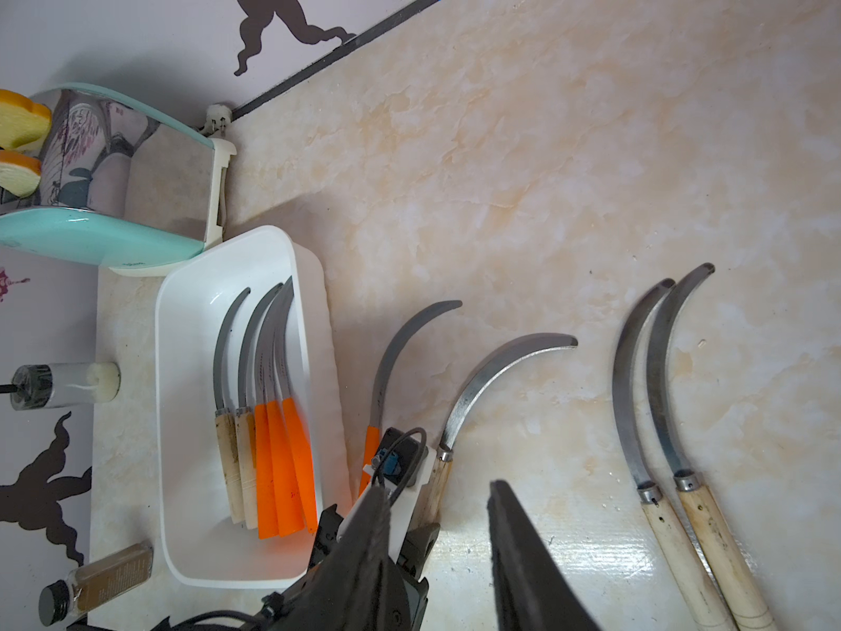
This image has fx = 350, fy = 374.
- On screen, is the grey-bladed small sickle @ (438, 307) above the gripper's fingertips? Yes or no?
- Yes.
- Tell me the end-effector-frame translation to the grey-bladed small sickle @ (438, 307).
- 0.3 cm to the left, 9.2 cm down and 29.1 cm forward.
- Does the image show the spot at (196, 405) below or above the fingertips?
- Above.
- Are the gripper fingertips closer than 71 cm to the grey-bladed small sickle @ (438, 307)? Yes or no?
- Yes.
